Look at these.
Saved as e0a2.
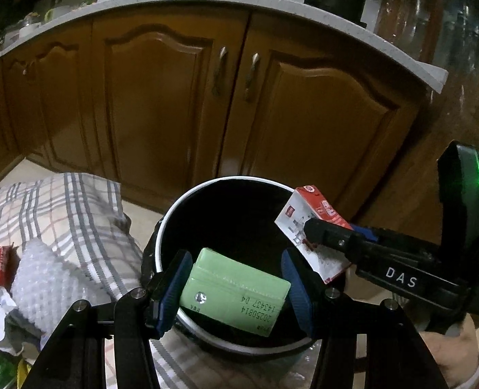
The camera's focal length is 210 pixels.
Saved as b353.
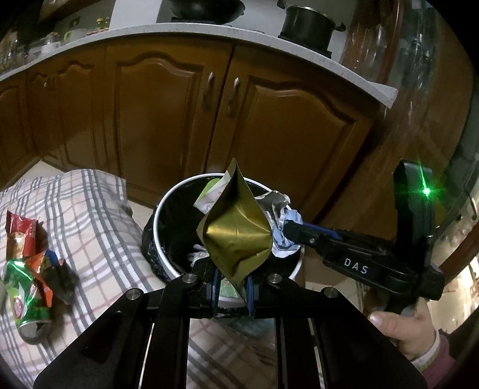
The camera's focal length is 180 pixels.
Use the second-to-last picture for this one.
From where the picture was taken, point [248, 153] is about 55.0 centimeters away.
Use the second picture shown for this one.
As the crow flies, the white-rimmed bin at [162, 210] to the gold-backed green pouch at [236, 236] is 17.5 centimeters.
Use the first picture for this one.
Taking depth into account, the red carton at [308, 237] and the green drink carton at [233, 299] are 9.8 centimeters apart.
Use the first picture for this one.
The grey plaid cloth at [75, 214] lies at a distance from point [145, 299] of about 19.6 centimeters.
